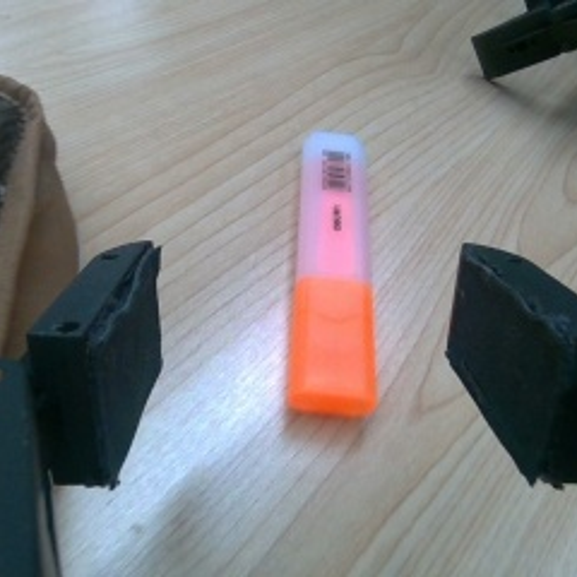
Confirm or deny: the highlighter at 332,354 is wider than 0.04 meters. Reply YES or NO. NO
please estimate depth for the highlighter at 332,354 Approximately 5.8 inches
